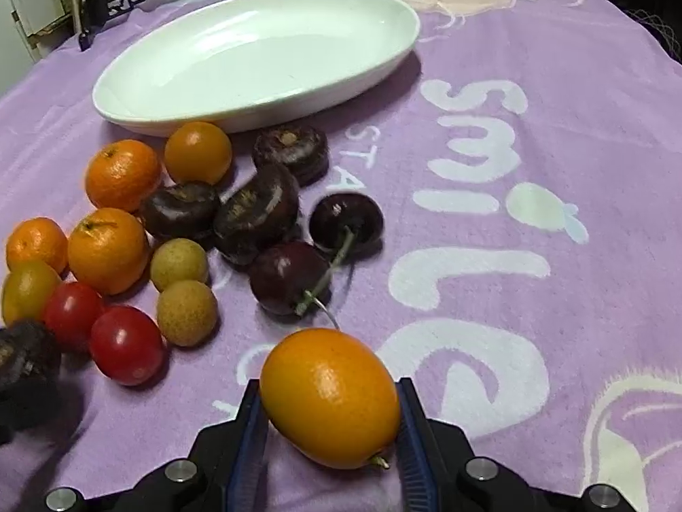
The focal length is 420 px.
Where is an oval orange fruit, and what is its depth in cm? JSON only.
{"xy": [329, 395], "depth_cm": 9.6}
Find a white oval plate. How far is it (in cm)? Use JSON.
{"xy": [280, 54], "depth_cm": 30.0}
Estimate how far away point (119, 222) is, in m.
0.166
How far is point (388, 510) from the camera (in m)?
0.109
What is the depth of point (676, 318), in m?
0.133
